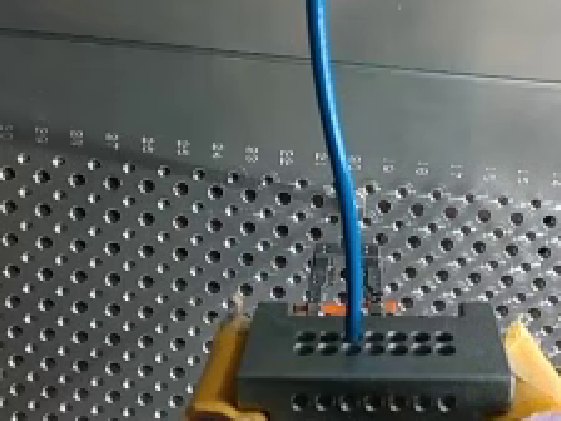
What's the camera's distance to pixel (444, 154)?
Approximately 43.2 cm.
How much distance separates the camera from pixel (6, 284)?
Approximately 47.9 cm.
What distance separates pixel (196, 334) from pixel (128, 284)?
Approximately 5.2 cm.
